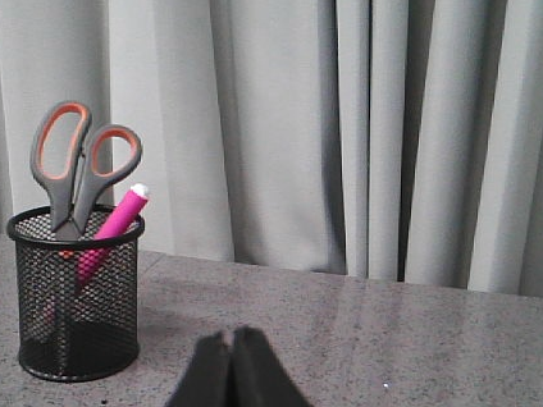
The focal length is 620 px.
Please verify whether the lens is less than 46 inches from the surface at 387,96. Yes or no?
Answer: yes
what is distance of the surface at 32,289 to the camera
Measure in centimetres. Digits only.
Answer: 39.6
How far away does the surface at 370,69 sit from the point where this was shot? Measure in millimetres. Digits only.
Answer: 593
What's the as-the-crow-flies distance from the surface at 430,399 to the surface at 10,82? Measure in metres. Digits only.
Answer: 0.495
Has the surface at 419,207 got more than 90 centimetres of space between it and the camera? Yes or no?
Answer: no
